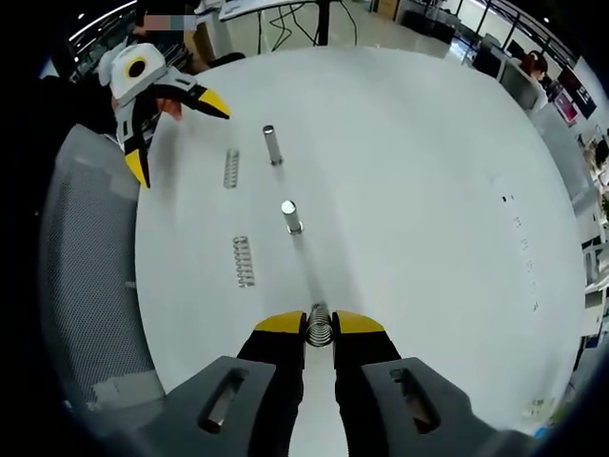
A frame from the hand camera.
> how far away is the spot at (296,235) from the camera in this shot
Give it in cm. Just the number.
20.5
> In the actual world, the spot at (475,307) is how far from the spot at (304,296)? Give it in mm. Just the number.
212
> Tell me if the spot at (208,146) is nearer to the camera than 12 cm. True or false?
false
